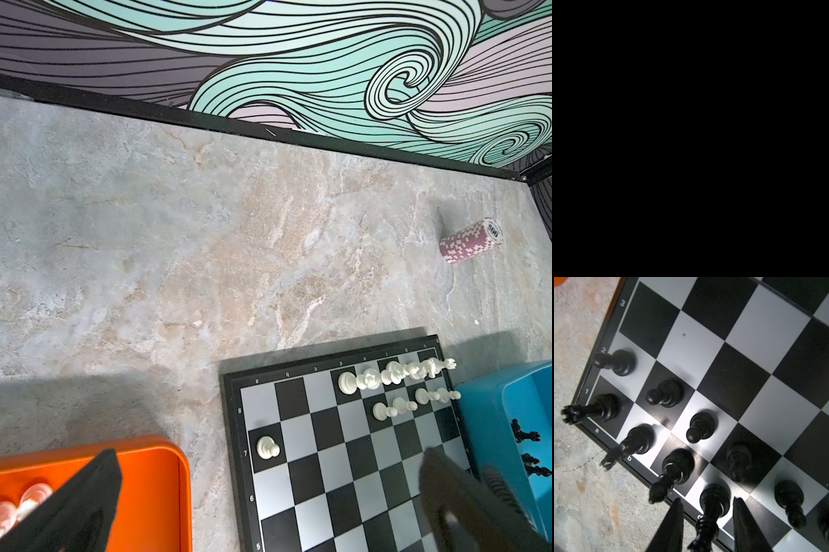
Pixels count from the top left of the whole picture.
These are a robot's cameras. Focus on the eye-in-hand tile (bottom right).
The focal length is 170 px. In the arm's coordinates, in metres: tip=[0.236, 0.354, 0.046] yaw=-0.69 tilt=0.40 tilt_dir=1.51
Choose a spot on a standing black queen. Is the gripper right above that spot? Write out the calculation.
Standing black queen: at (704, 525)
Where the gripper would land: (707, 501)
Gap right in the picture ≈ 0.001 m
Gap up in the picture ≈ -0.004 m
Picture right, in the arm's axes = (cos(yaw), sin(yaw)) = (cos(-0.69), sin(-0.69)) = (0.771, -0.637)
Picture up, in the arm's axes = (-sin(yaw), cos(yaw)) = (0.637, 0.771)
Move = gap right × picture right + gap up × picture up = 0.001 × (0.771, -0.637) + (-0.004) × (0.637, 0.771) = (-0.002, -0.004) m
New position = tip + move = (0.236, 0.354) + (-0.002, -0.004) = (0.234, 0.350) m
Distance to move = √((-0.002)² + (-0.004)²) = 0.004 m
Lined up (within 0.02 m)? 0.004 < 0.02, so yes
